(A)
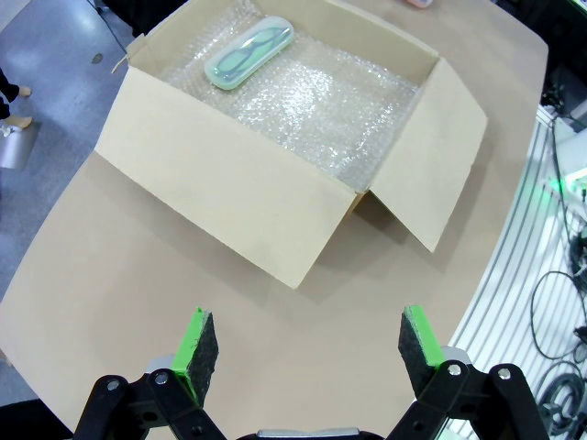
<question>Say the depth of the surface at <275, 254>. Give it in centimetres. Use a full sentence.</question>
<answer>The depth of the surface at <275, 254> is 36.1 cm.</answer>
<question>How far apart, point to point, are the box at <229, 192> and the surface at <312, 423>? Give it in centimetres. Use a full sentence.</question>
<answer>The direct distance between the box at <229, 192> and the surface at <312, 423> works out to 30.3 cm.</answer>
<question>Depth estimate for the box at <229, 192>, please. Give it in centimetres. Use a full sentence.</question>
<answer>The camera sees the box at <229, 192> at a depth of 36.2 cm.</answer>
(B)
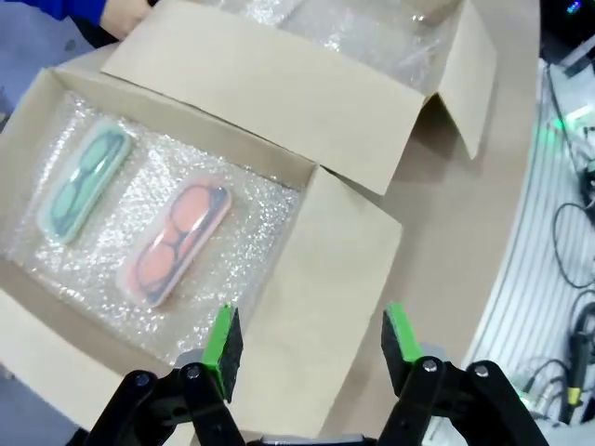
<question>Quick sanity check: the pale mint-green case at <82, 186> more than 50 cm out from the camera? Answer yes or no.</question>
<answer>no</answer>
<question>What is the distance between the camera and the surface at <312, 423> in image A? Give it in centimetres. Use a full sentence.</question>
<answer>The estimated depth of the surface at <312, 423> in image A from the camera is 36.9 cm.</answer>
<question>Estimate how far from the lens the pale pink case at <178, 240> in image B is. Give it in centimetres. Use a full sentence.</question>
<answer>The pale pink case at <178, 240> in image B is at a depth of 36.9 cm.</answer>
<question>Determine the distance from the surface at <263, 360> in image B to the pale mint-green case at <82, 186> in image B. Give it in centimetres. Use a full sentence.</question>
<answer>The distance separating the surface at <263, 360> in image B and the pale mint-green case at <82, 186> in image B is roughly 30.9 cm.</answer>
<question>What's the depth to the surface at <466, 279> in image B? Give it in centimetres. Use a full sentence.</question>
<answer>Looking through the camera, the surface at <466, 279> in image B is about 39.3 cm away.</answer>
